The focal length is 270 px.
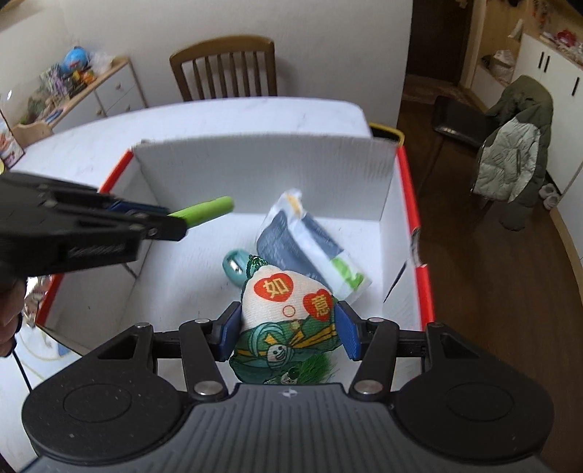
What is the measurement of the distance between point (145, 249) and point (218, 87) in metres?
1.02

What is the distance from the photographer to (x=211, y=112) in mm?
477

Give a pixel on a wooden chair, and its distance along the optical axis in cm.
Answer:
(224,69), 95.6 cm

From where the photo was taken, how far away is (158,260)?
290 mm

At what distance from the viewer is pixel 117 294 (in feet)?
0.80

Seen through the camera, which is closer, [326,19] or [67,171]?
[67,171]

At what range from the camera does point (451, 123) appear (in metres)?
0.95

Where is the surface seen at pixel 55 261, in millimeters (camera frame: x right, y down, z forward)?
(-96, 8, 81)

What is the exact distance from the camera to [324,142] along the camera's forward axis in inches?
8.94

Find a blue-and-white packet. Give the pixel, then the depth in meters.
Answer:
(310, 247), 0.220 meters

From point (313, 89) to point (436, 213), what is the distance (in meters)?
0.85

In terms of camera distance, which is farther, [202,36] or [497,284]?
[497,284]

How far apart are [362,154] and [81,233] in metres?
0.22

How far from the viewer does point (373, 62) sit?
938 millimetres

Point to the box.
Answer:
(262, 170)

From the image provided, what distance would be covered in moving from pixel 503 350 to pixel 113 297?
4.275 ft

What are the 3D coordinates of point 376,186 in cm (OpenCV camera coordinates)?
(8.7, -5.5, 25.6)

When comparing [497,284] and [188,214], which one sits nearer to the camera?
[188,214]

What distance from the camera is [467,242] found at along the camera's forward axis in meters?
1.14

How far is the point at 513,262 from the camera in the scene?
103.7 centimetres
